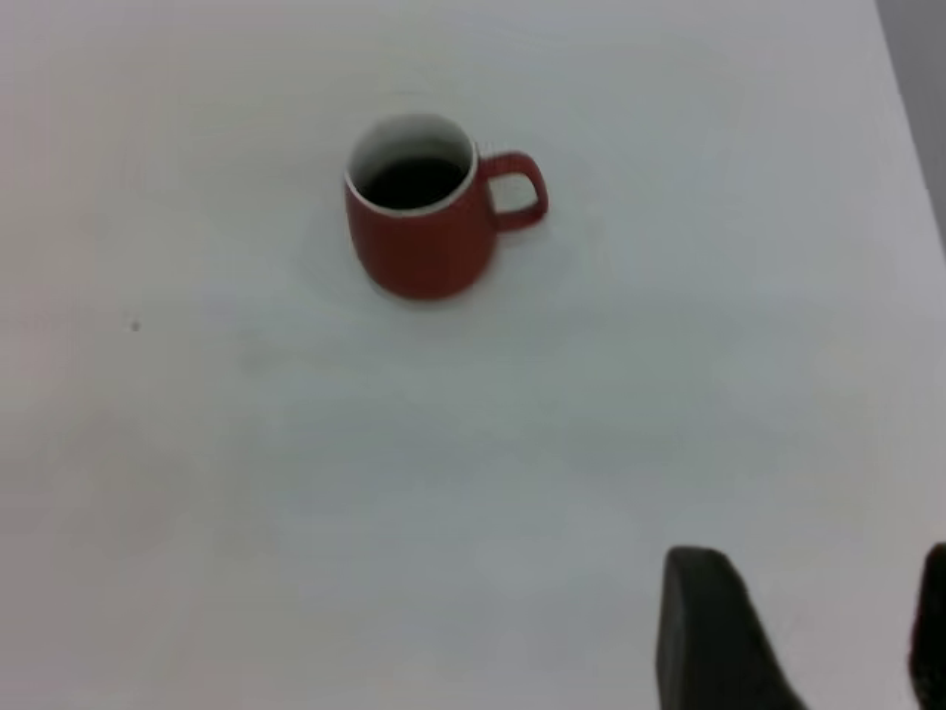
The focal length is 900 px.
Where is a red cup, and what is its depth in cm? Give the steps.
Pixel: (424, 252)
Endpoints: (371, 132), (490, 259)
Size in the image = sqrt((490 - 371)^2 + (259 - 132)^2) = 174 px
Actual size: about 10.8 cm
Depth = focal length * actual size / size in the image = 900 * 10.8 / 174 = 55.9 cm
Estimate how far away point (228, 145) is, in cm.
66.6
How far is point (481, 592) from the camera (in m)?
0.497
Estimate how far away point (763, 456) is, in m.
0.523
